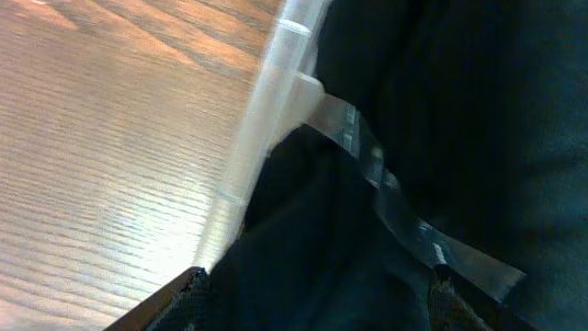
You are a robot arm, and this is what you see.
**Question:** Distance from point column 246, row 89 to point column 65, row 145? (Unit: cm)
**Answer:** 11.6

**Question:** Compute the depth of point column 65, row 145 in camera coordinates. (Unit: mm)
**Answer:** 225

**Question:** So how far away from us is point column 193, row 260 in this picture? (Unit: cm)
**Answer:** 24.0

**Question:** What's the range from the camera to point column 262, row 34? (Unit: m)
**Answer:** 0.224

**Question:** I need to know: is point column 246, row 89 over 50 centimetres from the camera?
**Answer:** Nope.

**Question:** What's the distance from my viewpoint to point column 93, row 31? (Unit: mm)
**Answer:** 217

